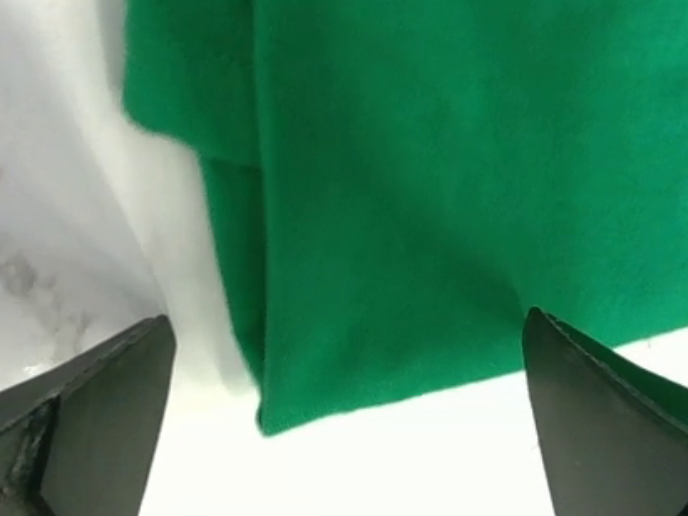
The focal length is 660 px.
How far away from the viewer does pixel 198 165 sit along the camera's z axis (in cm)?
14.0

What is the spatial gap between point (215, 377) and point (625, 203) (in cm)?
10.7

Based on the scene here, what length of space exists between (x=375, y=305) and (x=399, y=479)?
0.09 meters

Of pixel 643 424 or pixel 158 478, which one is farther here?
pixel 158 478

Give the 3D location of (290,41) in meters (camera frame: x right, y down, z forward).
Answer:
(-0.010, -0.041, 0.123)

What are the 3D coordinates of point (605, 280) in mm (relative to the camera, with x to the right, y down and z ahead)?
(62, 5, 155)

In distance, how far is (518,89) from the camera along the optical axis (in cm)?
13.6

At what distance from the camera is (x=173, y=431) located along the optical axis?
16.6 cm

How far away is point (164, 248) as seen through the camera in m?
0.14

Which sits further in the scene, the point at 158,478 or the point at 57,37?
the point at 158,478

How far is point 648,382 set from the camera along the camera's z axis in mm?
101

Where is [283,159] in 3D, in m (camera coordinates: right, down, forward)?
(-0.012, -0.020, 0.132)

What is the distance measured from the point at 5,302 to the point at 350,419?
3.77 inches

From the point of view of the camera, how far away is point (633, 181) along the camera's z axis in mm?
148

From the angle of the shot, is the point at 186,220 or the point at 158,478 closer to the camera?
the point at 186,220

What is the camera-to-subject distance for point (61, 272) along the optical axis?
0.14 metres

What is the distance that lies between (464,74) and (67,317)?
9.9 centimetres

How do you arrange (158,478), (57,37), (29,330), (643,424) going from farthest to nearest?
(158,478) > (29,330) > (57,37) > (643,424)

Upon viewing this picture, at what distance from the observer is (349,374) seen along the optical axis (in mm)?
151

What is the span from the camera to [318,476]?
7.58 inches

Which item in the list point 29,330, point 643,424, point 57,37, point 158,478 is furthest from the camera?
point 158,478

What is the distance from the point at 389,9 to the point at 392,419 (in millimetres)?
119
